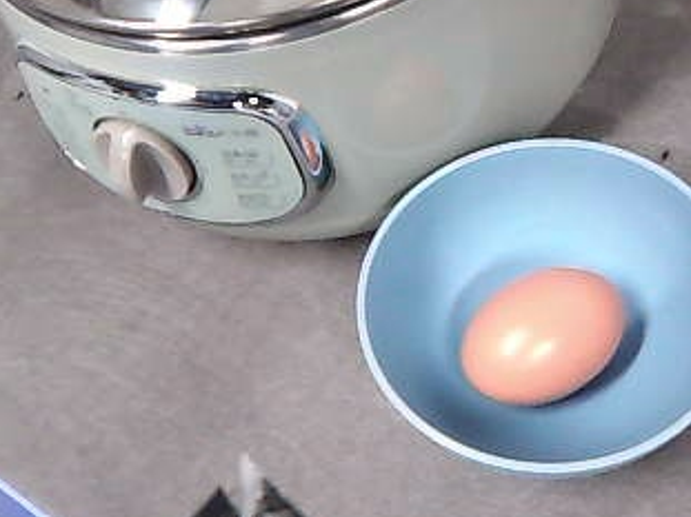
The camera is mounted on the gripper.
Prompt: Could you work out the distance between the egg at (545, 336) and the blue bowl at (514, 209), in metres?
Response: 0.054

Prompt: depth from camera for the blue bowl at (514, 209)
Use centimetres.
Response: 36.8

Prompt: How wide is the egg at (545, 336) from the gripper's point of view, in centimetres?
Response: 5.7

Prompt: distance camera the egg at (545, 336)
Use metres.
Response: 0.339

